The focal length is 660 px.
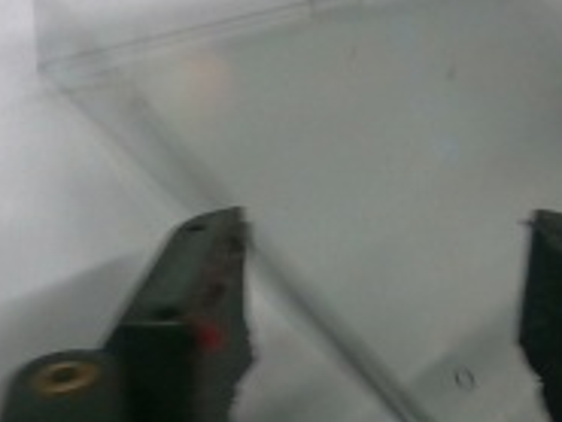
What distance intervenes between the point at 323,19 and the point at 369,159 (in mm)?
52

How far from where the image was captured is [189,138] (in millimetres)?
154

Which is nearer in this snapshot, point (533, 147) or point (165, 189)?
point (165, 189)

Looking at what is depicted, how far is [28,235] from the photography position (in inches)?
5.04

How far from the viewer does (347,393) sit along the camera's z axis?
0.13m

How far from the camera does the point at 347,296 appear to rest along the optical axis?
0.470ft

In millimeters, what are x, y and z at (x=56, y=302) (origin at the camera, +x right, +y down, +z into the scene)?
(-41, 17, 122)

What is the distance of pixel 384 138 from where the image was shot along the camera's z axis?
6.91 inches

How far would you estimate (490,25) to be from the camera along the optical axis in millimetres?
225

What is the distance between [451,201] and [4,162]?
4.16 inches

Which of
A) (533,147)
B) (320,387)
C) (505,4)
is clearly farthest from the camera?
(505,4)

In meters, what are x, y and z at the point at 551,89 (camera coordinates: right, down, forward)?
(0.090, -0.040, 0.215)

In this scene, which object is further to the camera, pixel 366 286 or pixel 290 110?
pixel 290 110

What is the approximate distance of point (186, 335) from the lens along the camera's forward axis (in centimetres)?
7.1

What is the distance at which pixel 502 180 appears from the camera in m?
0.18

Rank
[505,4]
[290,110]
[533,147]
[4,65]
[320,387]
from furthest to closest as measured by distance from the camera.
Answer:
[505,4] → [533,147] → [290,110] → [4,65] → [320,387]

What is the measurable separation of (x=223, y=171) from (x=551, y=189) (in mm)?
98

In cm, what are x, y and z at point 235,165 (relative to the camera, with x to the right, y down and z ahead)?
(-1.0, -1.0, 15.4)

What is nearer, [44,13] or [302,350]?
[302,350]

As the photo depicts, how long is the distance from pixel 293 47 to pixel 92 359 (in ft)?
0.43

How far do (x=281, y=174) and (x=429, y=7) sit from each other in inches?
3.89

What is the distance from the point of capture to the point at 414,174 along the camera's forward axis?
0.17m

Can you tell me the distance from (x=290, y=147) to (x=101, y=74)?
0.05 m
